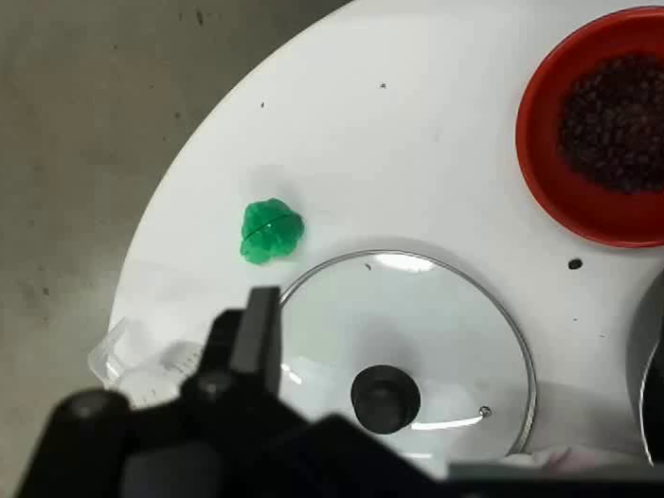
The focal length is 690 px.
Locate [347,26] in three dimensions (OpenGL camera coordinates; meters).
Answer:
(0.012, 0.179, -0.554)

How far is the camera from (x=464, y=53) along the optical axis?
21.14 inches

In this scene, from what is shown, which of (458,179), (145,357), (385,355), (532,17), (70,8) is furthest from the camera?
(70,8)

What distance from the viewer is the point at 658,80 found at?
0.50m

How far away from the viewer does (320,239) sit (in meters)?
0.61

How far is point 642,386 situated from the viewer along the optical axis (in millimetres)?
466

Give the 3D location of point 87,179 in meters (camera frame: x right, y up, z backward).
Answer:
(-0.534, 0.153, -1.521)

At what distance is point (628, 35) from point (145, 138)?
115.0 cm

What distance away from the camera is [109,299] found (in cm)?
158.6

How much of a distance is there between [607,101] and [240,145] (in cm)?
30.1

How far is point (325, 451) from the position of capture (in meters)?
0.09

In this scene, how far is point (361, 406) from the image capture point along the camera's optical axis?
1.936 ft

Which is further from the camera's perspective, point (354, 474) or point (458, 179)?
point (458, 179)

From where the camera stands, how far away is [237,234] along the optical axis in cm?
63.2

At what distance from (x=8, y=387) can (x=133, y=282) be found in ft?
4.11

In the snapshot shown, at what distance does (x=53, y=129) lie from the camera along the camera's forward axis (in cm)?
151.0

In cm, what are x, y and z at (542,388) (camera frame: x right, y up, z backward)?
(17.9, -11.9, -59.4)

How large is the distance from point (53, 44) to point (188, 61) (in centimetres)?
30.6

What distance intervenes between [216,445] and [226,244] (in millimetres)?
538

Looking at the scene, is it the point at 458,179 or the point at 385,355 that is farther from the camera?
the point at 385,355

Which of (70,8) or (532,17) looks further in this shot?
(70,8)

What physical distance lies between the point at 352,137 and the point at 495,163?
0.12 metres

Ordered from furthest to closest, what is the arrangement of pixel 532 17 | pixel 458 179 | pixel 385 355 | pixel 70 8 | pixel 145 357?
pixel 70 8 > pixel 145 357 > pixel 385 355 > pixel 458 179 > pixel 532 17
